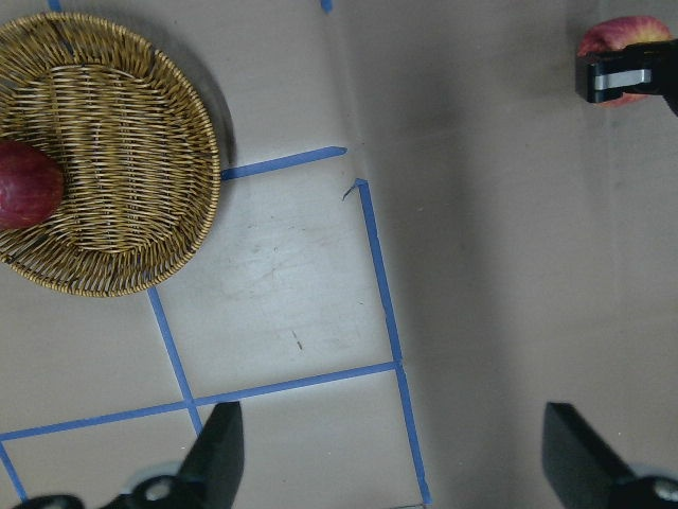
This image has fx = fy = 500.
Measure how much further back pixel [496, 295] is relative to pixel [262, 51]. Use mm. 69mm
Depth comparison between pixel [231, 39] and pixel [255, 449]: which is farther? pixel [255, 449]
Let me know the depth of pixel [82, 123]. Use mm. 458mm
Compute the depth of pixel [219, 457] in camera coordinates. Use mm. 117mm
Could you estimate how far pixel [134, 258] is from the camera (mm)? 488mm
How far would I have to move to get from pixel [496, 295] to pixel [262, 51] in a straight line (mm)? 330mm
